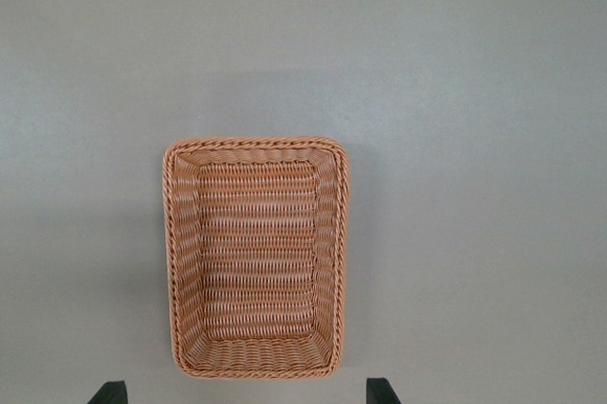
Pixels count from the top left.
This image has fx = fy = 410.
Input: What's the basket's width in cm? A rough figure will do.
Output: Something like 24 centimeters.
